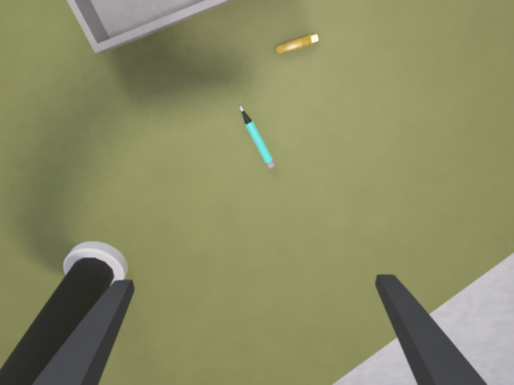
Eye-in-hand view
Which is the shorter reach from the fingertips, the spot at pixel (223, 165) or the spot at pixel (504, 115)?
spot at pixel (223, 165)
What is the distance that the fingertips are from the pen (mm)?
285
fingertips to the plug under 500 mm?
Yes.
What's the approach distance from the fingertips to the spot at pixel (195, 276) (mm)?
289
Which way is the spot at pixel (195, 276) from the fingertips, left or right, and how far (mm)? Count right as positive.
-94
